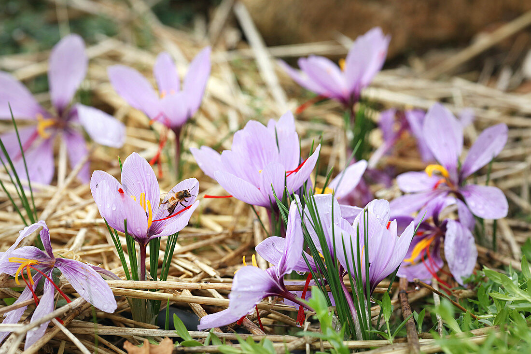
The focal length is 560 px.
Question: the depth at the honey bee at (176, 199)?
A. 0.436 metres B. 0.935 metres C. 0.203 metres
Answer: C

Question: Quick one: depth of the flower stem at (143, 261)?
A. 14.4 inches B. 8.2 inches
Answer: B

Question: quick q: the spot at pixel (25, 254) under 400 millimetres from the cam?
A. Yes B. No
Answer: A

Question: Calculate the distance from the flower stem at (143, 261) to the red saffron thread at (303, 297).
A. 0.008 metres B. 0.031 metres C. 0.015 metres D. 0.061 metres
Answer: D

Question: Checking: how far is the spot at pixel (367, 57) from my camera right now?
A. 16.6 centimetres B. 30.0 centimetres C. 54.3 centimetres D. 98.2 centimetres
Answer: B

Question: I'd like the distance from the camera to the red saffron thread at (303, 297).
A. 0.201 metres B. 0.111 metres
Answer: A

